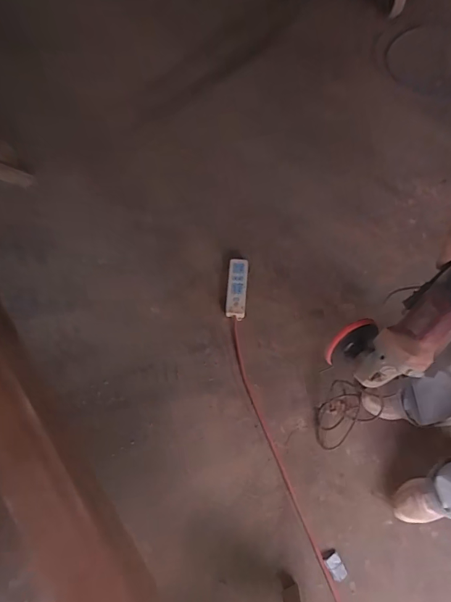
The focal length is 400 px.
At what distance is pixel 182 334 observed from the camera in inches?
46.14

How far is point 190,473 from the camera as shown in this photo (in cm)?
96.7

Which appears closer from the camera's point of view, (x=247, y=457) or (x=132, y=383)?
(x=247, y=457)

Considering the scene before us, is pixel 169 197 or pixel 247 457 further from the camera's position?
pixel 169 197

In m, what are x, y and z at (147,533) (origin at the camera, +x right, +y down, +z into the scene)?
(-0.181, 0.559, 0.890)

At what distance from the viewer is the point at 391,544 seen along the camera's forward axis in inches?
35.05

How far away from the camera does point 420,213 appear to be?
4.360 ft

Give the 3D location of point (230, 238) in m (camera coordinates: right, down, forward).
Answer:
(0.026, -0.181, 1.317)

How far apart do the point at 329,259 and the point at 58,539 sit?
1.083m

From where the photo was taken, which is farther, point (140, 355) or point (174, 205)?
point (174, 205)

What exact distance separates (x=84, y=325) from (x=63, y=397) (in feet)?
0.686

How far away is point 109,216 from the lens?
51.83 inches

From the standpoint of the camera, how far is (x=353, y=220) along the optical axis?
136.6cm

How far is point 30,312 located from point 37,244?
22.3cm

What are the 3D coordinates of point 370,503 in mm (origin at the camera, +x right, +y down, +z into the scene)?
(379, 531, 938)

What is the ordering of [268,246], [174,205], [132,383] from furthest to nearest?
[174,205] → [268,246] → [132,383]

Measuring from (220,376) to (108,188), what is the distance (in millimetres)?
721

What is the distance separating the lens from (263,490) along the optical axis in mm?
962

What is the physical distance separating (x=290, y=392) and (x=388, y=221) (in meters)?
0.675

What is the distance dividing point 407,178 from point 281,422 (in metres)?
1.021

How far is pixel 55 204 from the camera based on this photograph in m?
1.294

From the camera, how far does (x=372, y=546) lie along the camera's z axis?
2.940 feet

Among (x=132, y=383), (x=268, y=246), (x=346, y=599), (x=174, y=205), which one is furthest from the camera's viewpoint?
(x=174, y=205)
